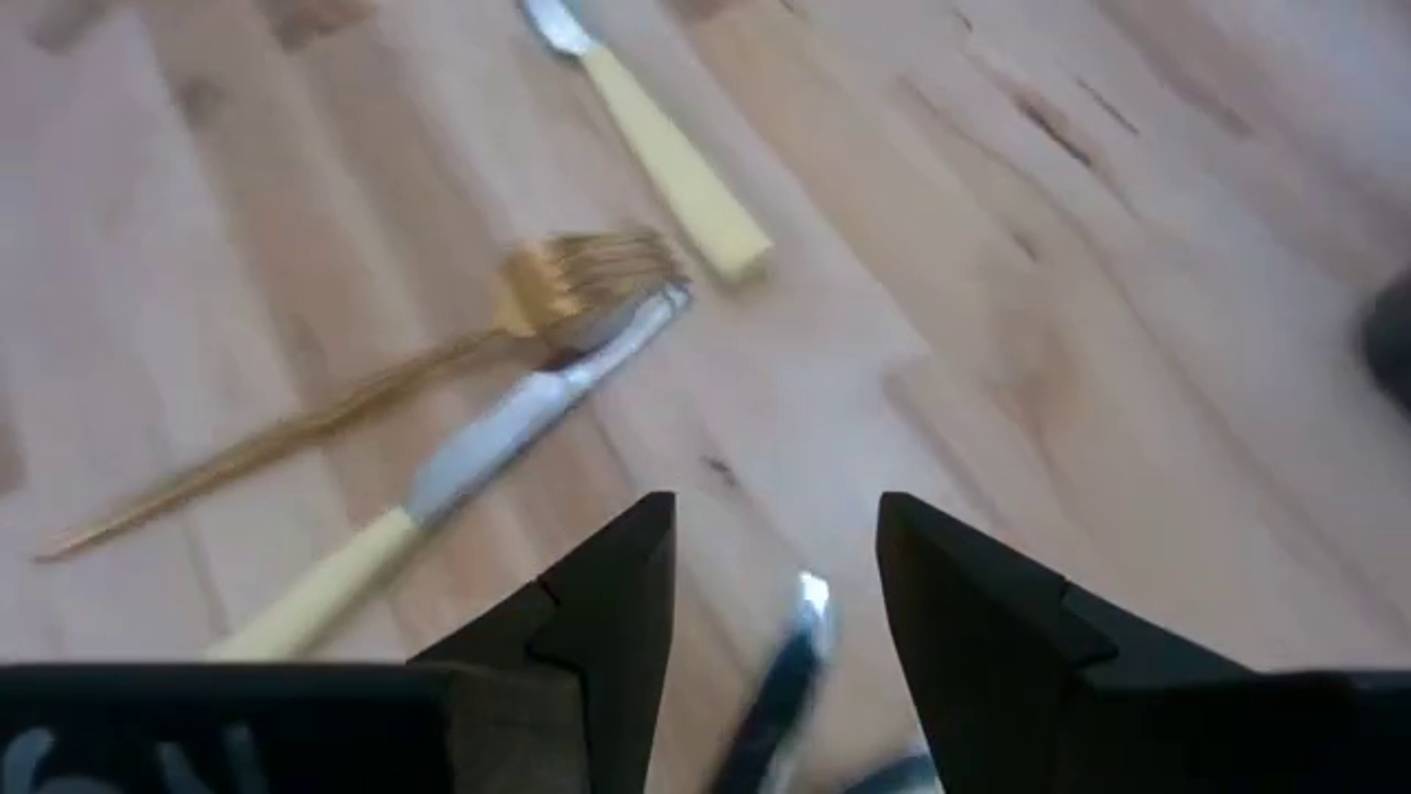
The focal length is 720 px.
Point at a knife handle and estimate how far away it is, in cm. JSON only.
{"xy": [331, 587], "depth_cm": 20.8}
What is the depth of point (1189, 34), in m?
0.243
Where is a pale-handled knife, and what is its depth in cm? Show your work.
Pixel: (481, 448)
Endpoints: (432, 456), (468, 498)
Size in the image = √((468 - 432)² + (498 - 456)²) = 55 px
True size ≈ 1.7 cm
Depth = focal length × true size / size in the image = 720 × 1.7 / 55 = 22.3 cm
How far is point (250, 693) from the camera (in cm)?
3.4
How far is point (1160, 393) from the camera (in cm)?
20.5
